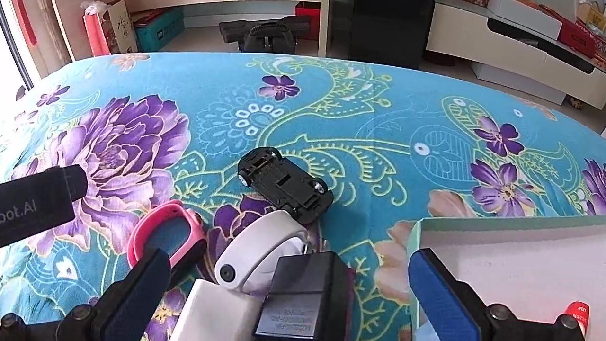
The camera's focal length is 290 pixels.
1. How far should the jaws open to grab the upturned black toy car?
~1.4 in
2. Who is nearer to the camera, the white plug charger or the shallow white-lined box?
The white plug charger
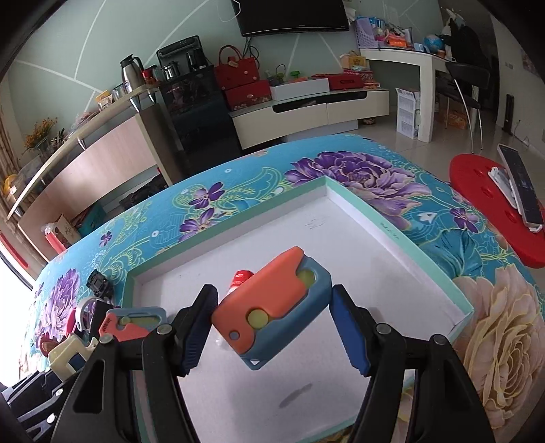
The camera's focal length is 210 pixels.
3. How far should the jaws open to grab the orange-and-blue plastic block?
~1.6 in
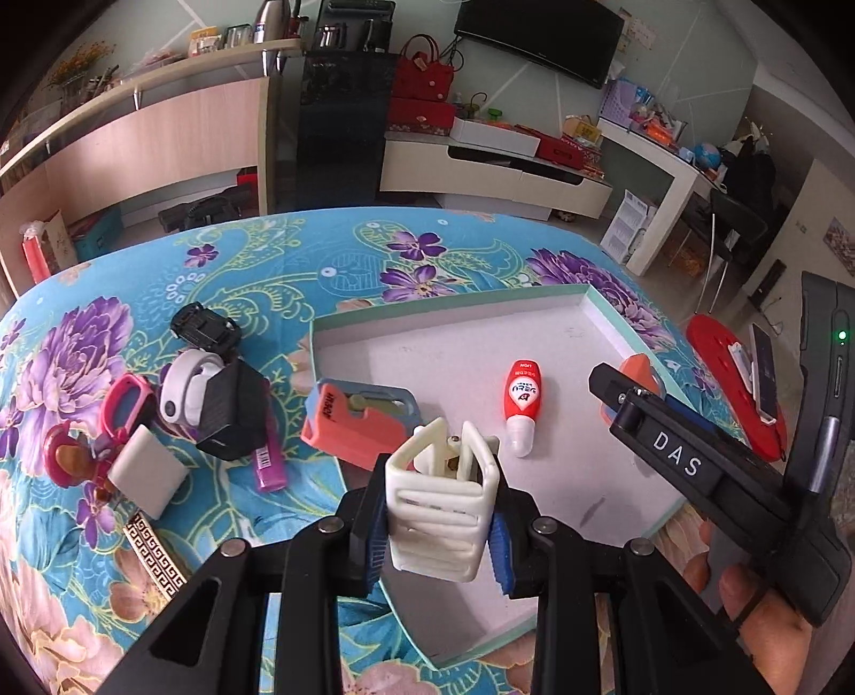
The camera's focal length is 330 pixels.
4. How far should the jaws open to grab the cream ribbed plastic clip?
~1.2 in
